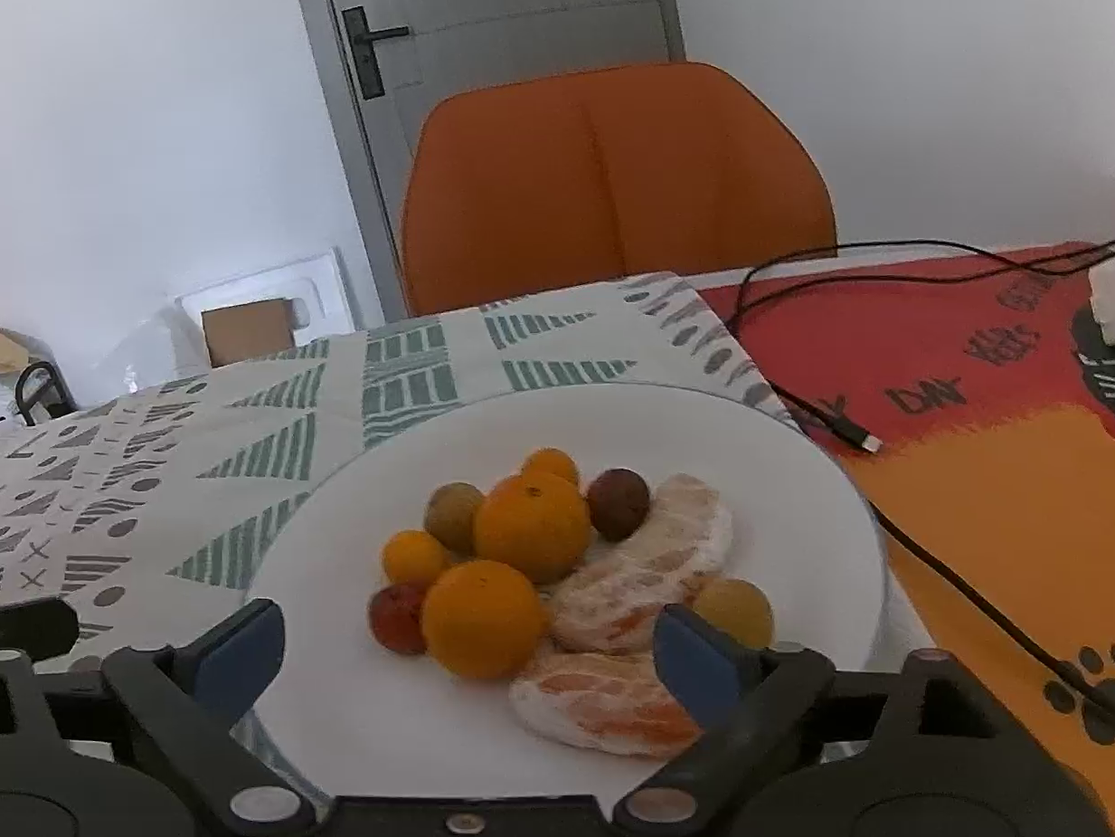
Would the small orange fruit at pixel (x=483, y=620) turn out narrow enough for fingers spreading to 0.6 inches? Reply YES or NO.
NO.
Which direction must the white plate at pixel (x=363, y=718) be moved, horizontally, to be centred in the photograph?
right
